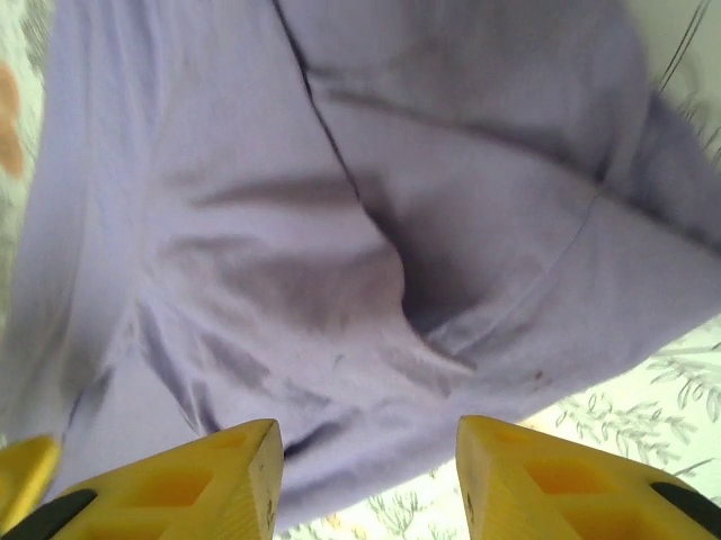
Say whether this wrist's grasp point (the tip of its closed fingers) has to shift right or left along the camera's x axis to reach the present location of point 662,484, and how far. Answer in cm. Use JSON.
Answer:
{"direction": "right", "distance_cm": 4.2}

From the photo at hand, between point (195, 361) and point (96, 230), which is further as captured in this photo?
point (96, 230)

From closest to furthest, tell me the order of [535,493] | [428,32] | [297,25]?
[535,493] < [428,32] < [297,25]

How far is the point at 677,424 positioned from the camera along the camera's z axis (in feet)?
0.440

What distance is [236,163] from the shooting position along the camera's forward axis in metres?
0.194

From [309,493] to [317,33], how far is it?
0.701 feet

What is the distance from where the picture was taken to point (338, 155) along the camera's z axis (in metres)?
0.168

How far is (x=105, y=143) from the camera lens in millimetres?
241

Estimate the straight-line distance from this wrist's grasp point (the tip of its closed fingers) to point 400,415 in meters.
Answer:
0.090

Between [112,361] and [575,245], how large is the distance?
1.023 ft

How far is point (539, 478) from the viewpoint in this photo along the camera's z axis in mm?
71

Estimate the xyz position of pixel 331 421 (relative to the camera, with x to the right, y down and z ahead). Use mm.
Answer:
(-15, 69, 199)

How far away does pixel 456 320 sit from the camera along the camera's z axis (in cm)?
16.1

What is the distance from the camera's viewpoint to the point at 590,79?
0.119 metres

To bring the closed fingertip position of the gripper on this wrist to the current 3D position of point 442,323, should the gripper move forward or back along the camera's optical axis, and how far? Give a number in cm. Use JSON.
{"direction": "forward", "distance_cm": 7.1}

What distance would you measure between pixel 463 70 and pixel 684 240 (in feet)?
0.262

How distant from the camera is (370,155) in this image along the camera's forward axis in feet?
0.527

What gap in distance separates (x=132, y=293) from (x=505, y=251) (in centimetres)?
22.6

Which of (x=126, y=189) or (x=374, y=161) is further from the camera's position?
(x=126, y=189)

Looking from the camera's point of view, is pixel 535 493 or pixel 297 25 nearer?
pixel 535 493

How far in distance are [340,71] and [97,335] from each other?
267mm

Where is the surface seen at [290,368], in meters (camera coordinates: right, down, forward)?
(-0.033, 0.045, 0.200)

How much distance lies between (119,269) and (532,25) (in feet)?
0.841

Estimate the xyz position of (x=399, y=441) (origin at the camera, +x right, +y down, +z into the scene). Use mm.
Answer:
(15, 73, 185)

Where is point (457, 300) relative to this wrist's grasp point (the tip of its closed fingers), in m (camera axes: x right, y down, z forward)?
(0.033, -0.024, 0.066)

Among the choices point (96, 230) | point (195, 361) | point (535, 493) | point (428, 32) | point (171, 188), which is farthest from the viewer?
point (96, 230)

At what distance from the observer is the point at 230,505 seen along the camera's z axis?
0.200 feet
